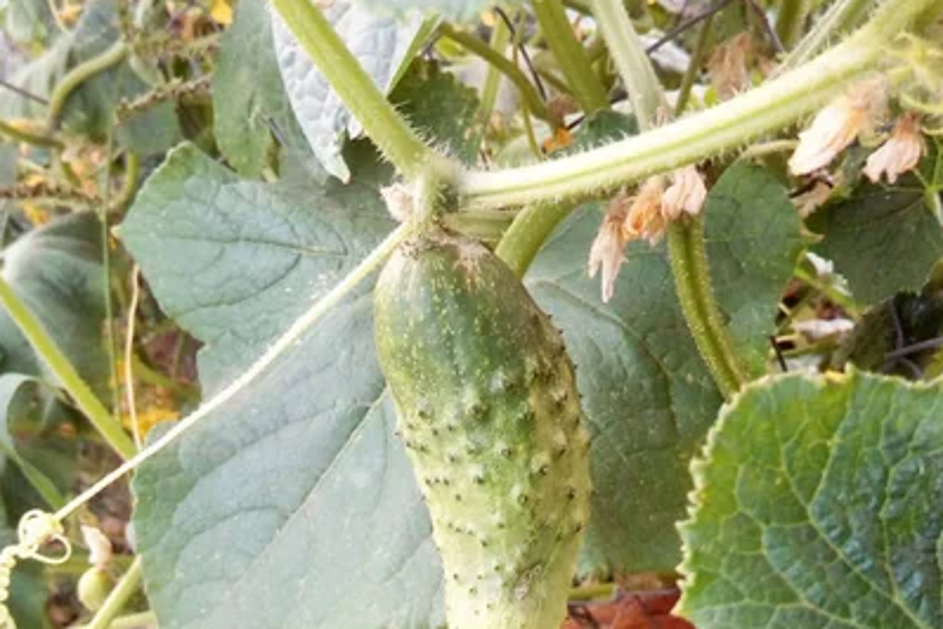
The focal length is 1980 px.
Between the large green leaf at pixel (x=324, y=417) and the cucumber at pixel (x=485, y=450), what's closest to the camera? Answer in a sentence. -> The cucumber sits closer.
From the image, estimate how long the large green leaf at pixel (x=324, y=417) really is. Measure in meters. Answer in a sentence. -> I'd put the large green leaf at pixel (x=324, y=417) at 0.15 metres.
